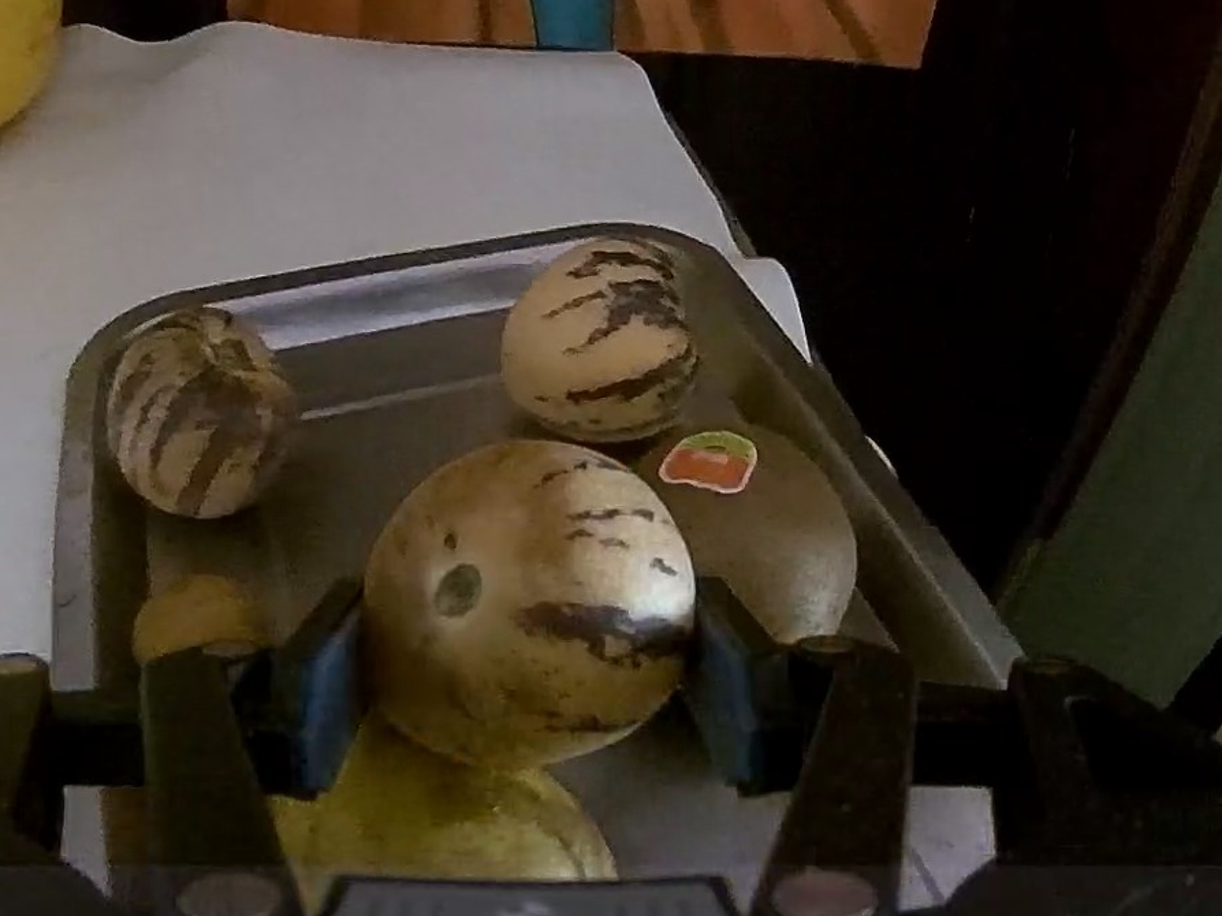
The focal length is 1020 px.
In top-left-origin pixel coordinates, is the y of the brown streaked round fruit at [202, 406] minus the y of the tan fruit at [529, 585] positive or negative?
Answer: Negative
Someone behind the camera is looking at the brown streaked round fruit at [202, 406]. Which way should they turn their head to see the tan fruit at [529, 585], right or left?
Answer: Right
Which way should I slide the crop box to centre the brown streaked round fruit at [202, 406], left or right?
Answer: Left
Using a heat-style depth colormap where near is light and far is dark, would the brown streaked round fruit at [202, 406] or the tan fruit at [529, 585] be the lighter patch? Answer the tan fruit at [529, 585] or the brown streaked round fruit at [202, 406].
Answer: The tan fruit
